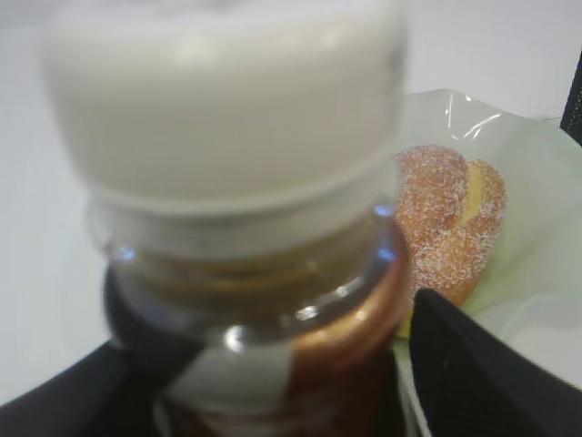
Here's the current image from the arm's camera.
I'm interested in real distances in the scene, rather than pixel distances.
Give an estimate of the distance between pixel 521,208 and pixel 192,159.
22.4 centimetres or so.

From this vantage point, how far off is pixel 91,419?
Estimated at 6.5 centimetres.

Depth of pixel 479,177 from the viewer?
Depth: 20.7 centimetres.

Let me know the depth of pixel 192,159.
33.9 centimetres.

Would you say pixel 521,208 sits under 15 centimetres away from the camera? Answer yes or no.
No.

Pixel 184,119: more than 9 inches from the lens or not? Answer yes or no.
Yes.

